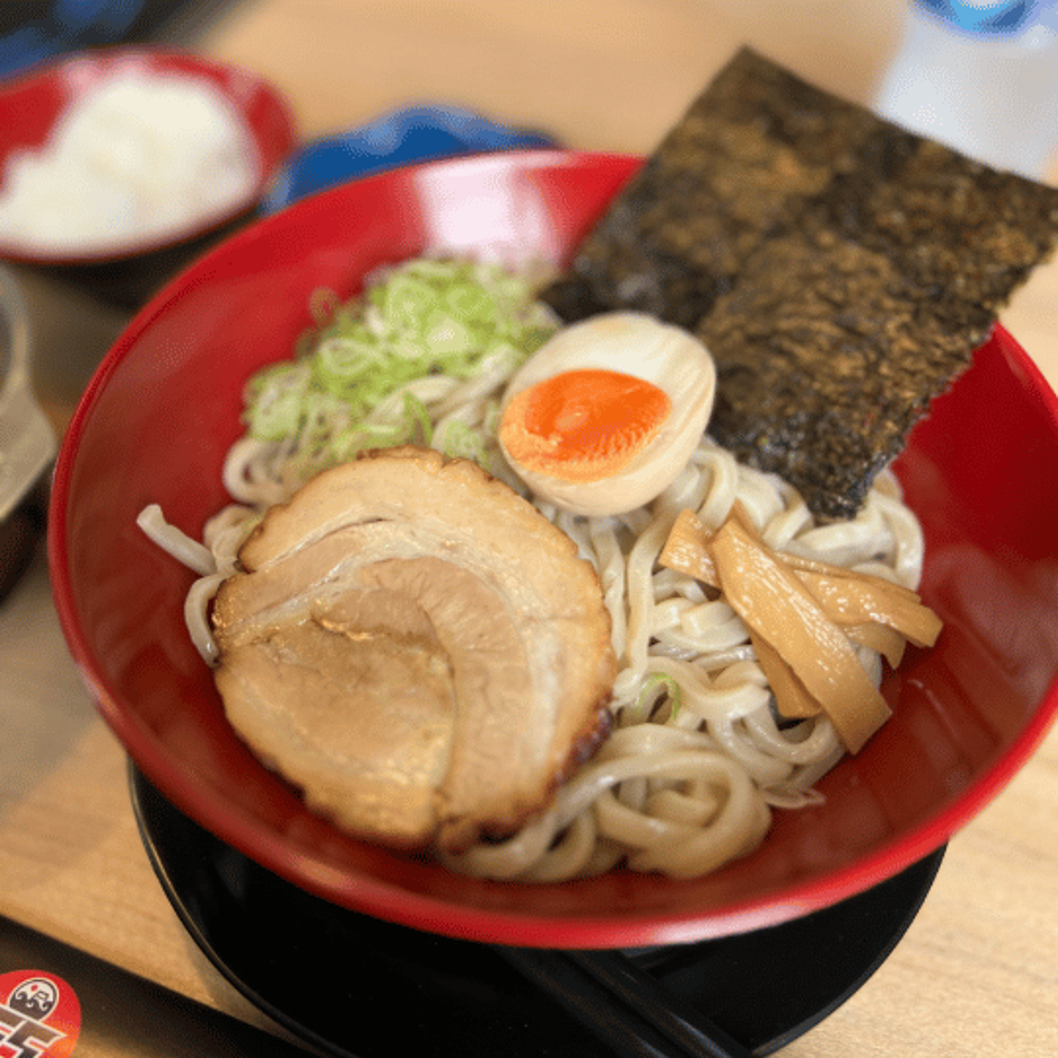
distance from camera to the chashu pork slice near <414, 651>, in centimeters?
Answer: About 24 centimeters from the camera.
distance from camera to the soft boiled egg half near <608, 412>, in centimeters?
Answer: About 27 centimeters from the camera.
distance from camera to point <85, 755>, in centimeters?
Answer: About 27 centimeters from the camera.
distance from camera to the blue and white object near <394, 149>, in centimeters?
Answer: About 39 centimeters from the camera.
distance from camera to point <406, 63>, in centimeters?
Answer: About 47 centimeters from the camera.
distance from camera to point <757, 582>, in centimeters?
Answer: About 26 centimeters from the camera.
